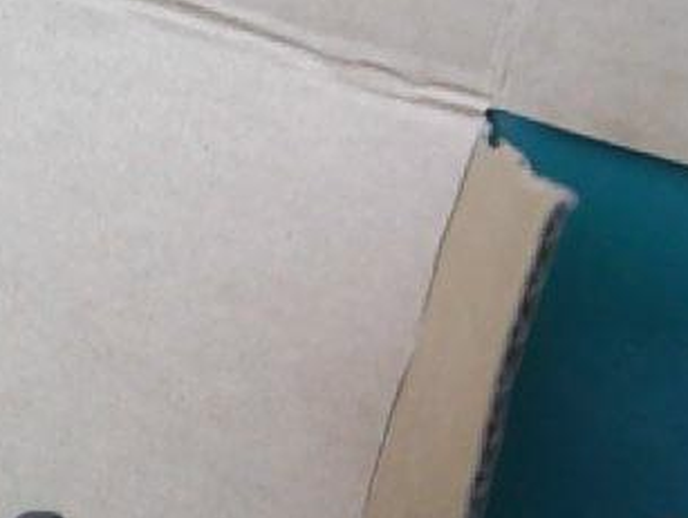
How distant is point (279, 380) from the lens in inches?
7.35

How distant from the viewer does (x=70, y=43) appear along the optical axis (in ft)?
0.611

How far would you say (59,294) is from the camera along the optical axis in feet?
0.642

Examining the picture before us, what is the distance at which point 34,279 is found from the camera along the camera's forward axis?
196 millimetres

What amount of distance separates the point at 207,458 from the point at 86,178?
5.3 centimetres

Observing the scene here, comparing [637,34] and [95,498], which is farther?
[95,498]

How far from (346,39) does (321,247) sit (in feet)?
0.109

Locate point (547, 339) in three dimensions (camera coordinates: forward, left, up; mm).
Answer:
(177, -33, -13)

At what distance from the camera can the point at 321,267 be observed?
0.181 m

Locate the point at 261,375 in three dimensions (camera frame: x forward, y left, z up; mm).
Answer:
(187, 14, -20)

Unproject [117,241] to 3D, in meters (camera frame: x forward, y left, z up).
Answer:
(0.190, 0.039, 0.003)

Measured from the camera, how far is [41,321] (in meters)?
0.198

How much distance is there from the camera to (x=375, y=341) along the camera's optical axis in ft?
0.593

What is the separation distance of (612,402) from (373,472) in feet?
0.136

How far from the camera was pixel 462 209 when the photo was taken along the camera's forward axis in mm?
162

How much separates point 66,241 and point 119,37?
3.6cm

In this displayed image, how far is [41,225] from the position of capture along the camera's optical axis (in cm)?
19.4

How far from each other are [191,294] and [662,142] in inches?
3.15

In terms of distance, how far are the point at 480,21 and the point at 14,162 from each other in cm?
8.4
